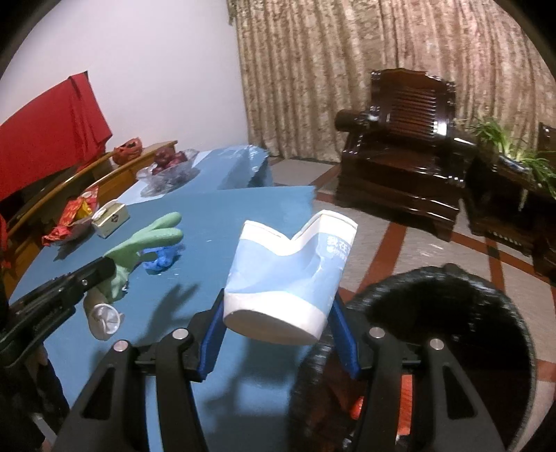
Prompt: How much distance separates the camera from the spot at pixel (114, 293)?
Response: About 14.8 cm

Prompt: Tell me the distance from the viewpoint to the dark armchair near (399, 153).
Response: About 120.5 cm

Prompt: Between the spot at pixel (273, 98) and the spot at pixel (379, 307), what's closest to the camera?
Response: The spot at pixel (379, 307)

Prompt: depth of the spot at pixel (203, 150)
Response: About 204.5 cm

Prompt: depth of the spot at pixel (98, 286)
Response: About 13.8 cm

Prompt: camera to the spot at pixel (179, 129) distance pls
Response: About 171.9 cm

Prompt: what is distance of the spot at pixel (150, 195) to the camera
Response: About 69.4 cm

